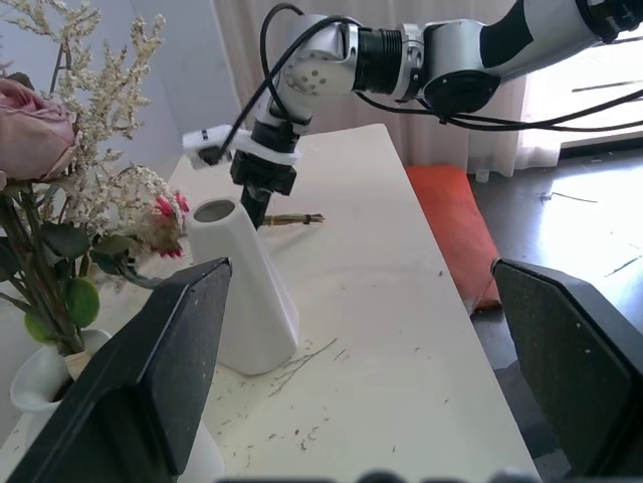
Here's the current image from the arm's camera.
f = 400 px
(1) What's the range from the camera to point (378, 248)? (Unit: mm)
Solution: 447
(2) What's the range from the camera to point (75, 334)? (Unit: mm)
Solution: 208
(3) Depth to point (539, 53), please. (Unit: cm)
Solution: 31.9
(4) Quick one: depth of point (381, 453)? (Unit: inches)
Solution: 10.6
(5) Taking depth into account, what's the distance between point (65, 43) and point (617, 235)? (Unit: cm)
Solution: 180.1
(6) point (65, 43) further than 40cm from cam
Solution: no
